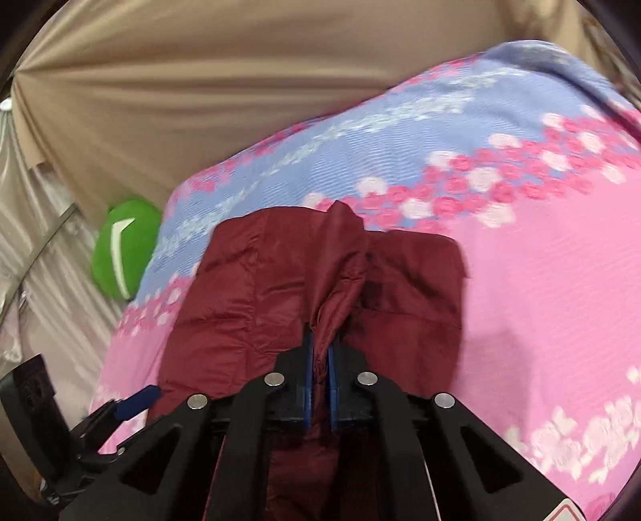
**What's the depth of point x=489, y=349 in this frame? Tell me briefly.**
12.5cm.

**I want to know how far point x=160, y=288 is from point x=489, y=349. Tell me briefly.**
Around 62.4cm.

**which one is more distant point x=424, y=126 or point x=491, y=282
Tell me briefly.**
The farther one is point x=424, y=126.

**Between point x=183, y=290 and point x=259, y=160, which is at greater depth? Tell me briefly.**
Point x=259, y=160 is the farther one.

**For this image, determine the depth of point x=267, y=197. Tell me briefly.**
Maybe 40.4cm.

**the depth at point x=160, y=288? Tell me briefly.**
50.0cm, roughly.

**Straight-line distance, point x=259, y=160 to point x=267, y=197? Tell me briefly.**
About 16.4cm, straight-line.

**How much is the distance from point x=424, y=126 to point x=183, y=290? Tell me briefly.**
50.7cm

